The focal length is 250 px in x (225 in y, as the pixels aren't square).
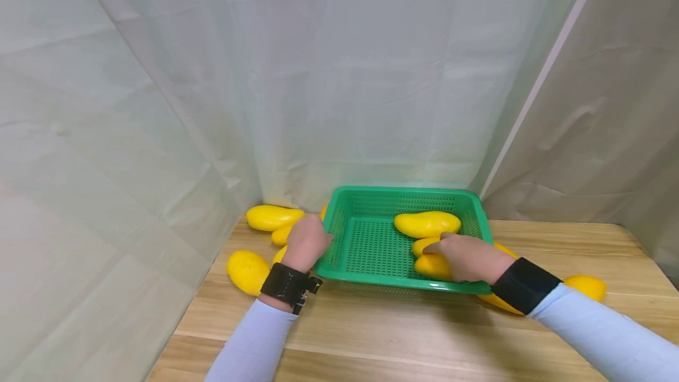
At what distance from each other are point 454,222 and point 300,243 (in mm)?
373

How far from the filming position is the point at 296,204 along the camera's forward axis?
2.297 feet

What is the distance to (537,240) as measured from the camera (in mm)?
594

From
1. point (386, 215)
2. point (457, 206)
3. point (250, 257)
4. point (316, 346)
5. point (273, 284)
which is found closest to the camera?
point (273, 284)

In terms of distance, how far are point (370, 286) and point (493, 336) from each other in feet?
0.803

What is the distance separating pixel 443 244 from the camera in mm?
442

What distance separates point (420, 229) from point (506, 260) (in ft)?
0.815

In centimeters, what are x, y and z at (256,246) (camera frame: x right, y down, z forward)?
(-24.4, 16.0, 65.3)

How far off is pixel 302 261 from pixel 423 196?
360mm

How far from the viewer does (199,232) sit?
588mm

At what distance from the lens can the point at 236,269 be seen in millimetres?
542

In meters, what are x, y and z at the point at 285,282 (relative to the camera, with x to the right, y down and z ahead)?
(-0.098, 0.153, 0.380)

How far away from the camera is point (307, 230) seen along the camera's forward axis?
0.452 metres

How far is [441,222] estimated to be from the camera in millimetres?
590

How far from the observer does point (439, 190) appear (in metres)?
0.611

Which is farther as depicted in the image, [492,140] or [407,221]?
[407,221]

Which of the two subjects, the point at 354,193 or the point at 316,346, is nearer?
the point at 316,346

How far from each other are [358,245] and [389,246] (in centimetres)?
7.8

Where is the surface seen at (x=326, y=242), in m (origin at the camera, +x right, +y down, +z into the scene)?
(-0.043, 0.103, 0.459)

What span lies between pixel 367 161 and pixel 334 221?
18.2 cm

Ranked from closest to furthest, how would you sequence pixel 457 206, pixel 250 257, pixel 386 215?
pixel 250 257, pixel 457 206, pixel 386 215

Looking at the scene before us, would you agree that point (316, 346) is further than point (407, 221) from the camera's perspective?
No

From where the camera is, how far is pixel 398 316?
0.504m
